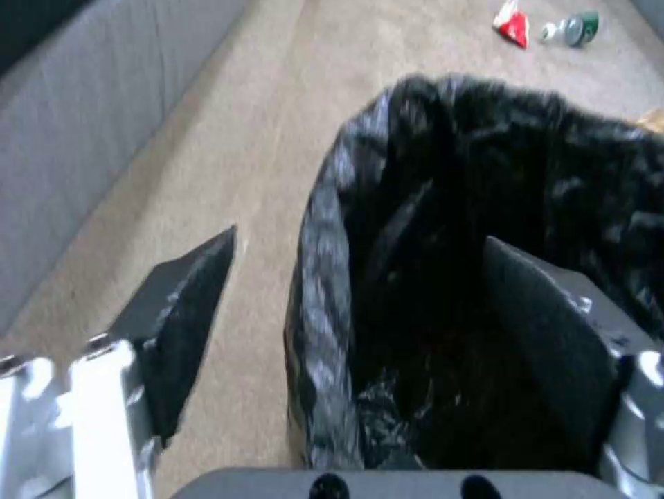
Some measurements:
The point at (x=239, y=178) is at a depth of 54.3 cm.
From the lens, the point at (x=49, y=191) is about 37.7 cm away.
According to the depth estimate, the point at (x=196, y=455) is 34.6 cm from the camera.
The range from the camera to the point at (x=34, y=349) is 37.2 cm.
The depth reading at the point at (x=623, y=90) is 88.6 cm.
